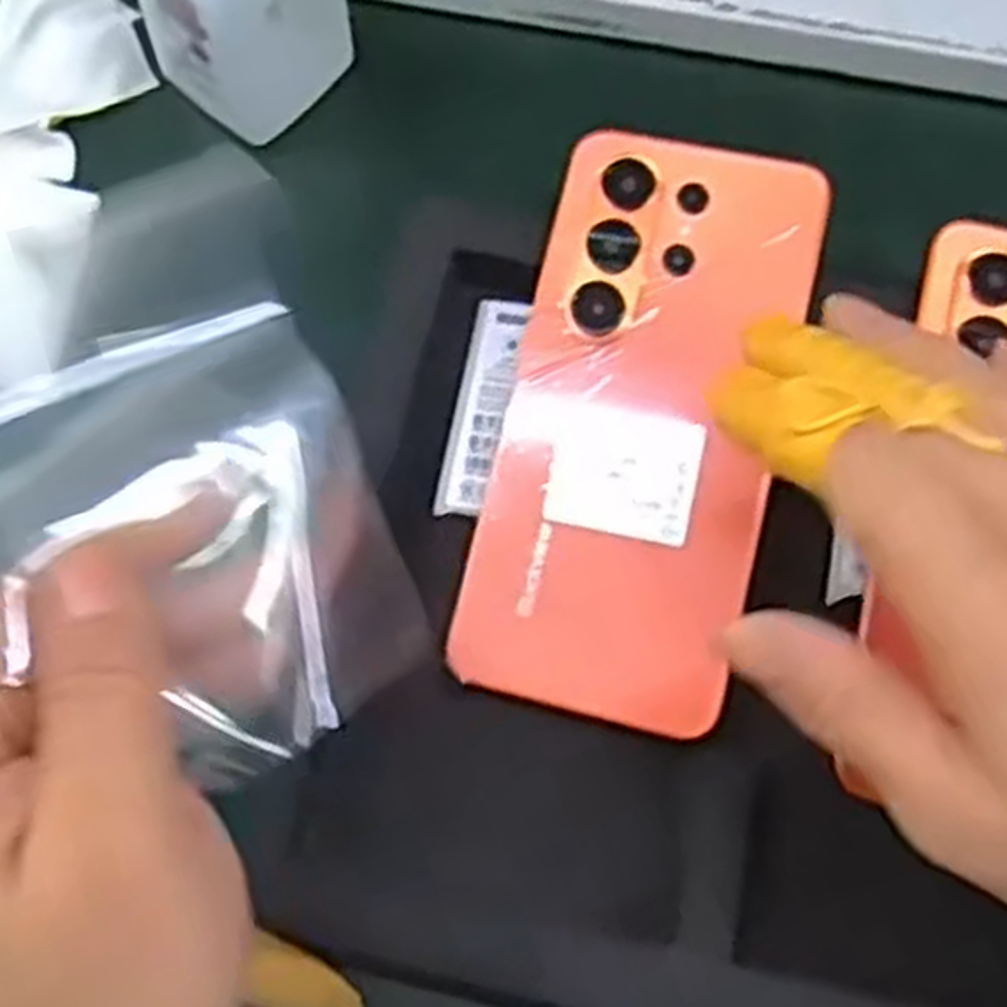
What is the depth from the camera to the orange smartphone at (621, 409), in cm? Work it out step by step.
Opposite edges: (717, 147), (574, 710)
Actual span parallel to the image plane ≈ 16.8 cm
Apparent span = √((717 − 574)² + (710 − 147)²) = 581 px
Focal length ≈ 1300 px
Depth = focal length × actual span / apparent span = 1300 × 16.8 / 581 = 37.6 cm
